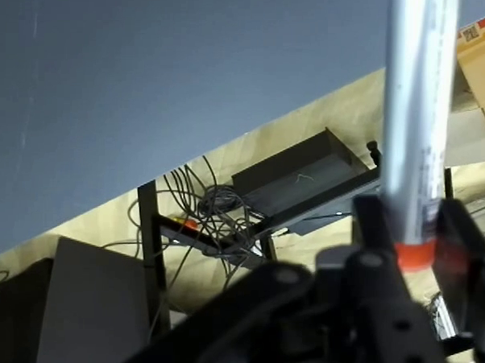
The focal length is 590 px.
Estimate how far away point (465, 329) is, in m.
0.14
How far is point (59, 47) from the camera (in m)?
0.29
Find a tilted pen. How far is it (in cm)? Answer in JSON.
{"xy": [424, 72], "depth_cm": 13.9}
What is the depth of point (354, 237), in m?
0.15
